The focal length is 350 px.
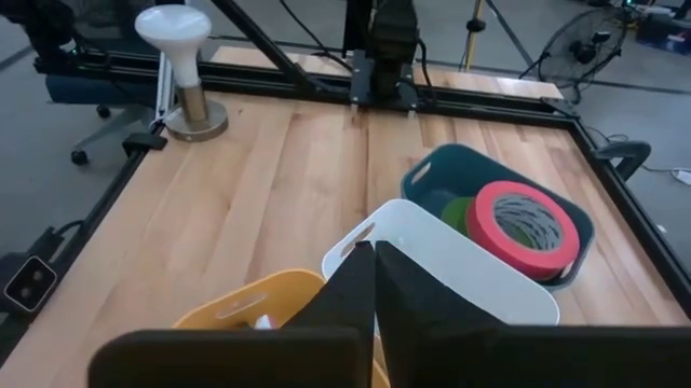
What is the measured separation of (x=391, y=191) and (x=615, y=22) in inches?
101.44

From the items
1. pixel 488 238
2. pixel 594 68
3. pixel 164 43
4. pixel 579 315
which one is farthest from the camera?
pixel 594 68

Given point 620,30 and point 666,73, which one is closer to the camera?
point 620,30

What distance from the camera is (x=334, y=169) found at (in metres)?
0.535

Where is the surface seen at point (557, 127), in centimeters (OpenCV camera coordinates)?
(41.6, -13.3, 66.9)

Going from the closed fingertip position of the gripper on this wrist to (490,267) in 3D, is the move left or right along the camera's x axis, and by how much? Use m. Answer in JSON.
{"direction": "right", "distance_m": 0.137}

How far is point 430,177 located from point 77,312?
17.20 inches

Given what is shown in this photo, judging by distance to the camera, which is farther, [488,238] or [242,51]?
[242,51]

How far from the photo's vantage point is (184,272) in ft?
1.298

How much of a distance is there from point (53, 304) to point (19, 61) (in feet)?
8.898

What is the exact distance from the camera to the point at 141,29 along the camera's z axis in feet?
1.446

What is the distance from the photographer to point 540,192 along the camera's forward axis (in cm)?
41.8

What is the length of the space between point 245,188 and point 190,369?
18.65 inches

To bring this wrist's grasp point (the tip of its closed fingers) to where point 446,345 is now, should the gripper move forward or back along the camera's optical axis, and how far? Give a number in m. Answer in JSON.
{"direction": "back", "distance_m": 0.059}

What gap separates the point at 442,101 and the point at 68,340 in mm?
653

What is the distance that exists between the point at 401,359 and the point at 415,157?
1.695ft

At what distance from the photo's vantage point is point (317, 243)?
439mm

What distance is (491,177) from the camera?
45.9 cm

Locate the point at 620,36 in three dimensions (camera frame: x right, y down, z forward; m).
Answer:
(1.795, -1.036, 2.228)

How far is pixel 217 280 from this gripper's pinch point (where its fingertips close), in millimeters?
330

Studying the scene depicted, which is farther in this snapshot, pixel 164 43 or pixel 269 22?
pixel 269 22

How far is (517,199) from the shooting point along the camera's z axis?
1.345 feet

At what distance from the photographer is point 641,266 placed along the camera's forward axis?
461 millimetres

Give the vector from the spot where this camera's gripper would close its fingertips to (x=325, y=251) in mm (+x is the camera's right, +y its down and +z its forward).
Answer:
(-31, 50, 322)

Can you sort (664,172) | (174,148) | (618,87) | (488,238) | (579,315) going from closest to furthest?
(488,238) → (579,315) → (174,148) → (664,172) → (618,87)

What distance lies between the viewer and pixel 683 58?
10.535 feet

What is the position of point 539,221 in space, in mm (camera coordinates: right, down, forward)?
(234, 30, 412)
